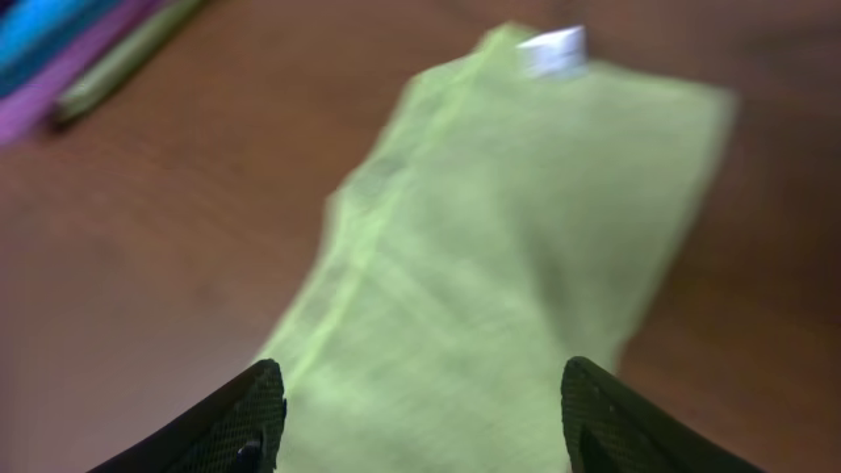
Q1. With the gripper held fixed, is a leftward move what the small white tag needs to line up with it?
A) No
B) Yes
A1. B)

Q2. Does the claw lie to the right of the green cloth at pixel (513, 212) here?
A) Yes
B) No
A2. B)

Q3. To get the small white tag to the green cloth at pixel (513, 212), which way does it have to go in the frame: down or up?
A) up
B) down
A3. B)

